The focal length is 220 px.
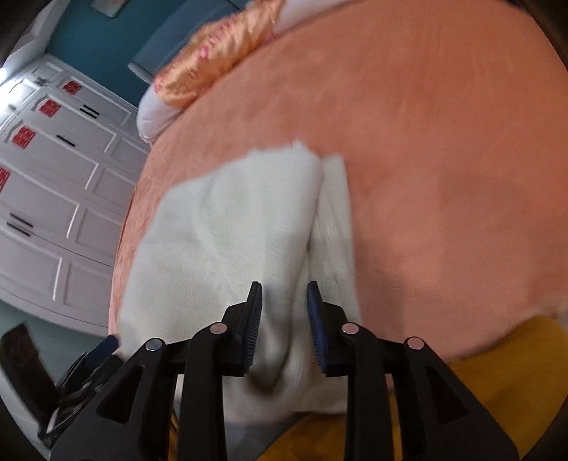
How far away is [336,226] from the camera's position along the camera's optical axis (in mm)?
168

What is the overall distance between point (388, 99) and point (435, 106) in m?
0.061

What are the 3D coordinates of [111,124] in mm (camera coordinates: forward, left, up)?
(1297, 1486, 940)

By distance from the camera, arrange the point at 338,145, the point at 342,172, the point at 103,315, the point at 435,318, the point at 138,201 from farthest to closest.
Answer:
the point at 103,315, the point at 138,201, the point at 338,145, the point at 342,172, the point at 435,318

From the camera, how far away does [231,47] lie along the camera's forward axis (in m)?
0.636

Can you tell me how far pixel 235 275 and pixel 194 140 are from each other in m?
0.554

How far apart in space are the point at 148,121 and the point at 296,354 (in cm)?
128.1

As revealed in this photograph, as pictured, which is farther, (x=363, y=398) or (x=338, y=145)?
(x=338, y=145)

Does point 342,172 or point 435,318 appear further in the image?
point 342,172

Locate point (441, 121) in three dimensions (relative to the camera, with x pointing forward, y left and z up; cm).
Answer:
(15.7, -16.1, 11.2)

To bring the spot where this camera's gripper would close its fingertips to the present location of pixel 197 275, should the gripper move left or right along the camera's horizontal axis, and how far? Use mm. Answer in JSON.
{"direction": "left", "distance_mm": 77}

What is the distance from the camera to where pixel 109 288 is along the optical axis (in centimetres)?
101.7

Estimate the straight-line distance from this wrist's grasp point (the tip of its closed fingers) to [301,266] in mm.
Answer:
31

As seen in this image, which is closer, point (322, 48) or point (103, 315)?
point (322, 48)

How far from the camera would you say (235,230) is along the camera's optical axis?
18.5cm

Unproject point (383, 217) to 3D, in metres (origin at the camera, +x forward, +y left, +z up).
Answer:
(0.169, -0.084, 0.013)

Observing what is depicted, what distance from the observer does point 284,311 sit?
13.6 cm

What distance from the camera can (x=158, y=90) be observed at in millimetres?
790

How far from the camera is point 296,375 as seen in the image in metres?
0.119

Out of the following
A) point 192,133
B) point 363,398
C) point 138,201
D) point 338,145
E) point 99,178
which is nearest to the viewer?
point 363,398

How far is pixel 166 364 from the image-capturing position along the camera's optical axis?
0.204 ft

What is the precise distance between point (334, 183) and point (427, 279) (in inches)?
4.48

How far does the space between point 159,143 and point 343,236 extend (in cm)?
114.6

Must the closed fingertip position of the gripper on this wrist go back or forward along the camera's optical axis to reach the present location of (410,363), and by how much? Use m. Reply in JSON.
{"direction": "back", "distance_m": 0.073}

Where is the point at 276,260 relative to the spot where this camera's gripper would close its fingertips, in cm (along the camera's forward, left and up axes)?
(2.2, 0.5, 1.7)

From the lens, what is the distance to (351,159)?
0.690ft

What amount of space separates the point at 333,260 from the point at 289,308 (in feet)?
0.155
